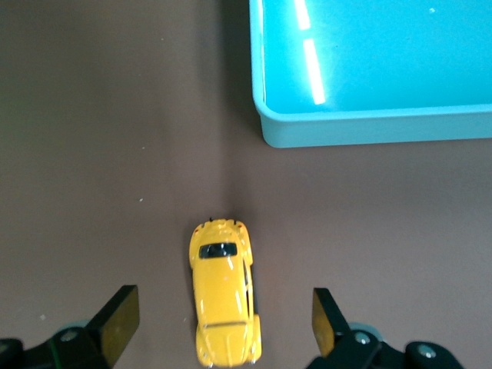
<question>How far is the yellow car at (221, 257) from my fingertips?</question>
<answer>About 4.4 centimeters.</answer>
